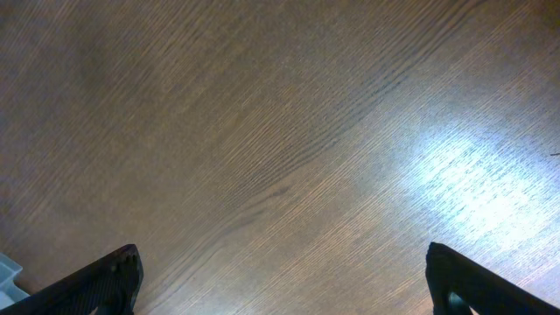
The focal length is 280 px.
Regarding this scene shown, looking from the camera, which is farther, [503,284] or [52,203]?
[52,203]

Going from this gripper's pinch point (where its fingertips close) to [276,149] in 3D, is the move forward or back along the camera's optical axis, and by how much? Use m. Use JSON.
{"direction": "forward", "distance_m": 0.204}

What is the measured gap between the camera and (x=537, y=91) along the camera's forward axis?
0.914 feet

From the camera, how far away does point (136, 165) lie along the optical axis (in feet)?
1.006

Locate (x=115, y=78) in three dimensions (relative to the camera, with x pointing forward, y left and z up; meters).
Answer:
(0.285, 0.164, 0.079)

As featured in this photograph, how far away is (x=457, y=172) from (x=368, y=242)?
121 millimetres

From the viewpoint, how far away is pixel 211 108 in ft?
0.953

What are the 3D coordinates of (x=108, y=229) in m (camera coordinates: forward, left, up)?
(0.326, 0.195, -0.085)

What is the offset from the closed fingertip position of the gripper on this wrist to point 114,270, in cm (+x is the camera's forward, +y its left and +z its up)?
(-1.3, 4.7, 0.2)

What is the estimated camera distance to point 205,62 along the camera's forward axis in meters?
0.280

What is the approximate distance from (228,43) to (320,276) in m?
0.277

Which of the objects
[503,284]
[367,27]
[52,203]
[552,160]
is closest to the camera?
[503,284]

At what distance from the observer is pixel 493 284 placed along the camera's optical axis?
65 millimetres

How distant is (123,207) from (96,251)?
0.069 meters

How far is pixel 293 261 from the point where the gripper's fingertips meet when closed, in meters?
0.251

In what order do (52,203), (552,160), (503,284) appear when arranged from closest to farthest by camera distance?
(503,284) → (552,160) → (52,203)

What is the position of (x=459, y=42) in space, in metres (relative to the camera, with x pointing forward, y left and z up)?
(0.270, -0.175, 0.109)

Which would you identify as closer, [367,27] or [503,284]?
[503,284]

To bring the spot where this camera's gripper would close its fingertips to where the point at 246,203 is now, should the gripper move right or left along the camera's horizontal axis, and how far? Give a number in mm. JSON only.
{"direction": "left", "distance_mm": 34}

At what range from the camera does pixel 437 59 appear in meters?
0.274

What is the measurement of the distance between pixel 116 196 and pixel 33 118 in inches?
4.60

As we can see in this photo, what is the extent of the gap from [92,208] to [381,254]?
1.097ft

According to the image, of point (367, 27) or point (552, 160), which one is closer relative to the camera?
point (367, 27)

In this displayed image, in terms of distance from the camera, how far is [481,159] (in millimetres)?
296

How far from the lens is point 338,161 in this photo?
0.985 feet

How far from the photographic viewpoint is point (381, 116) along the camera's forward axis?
0.288 m

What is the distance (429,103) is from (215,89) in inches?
8.47
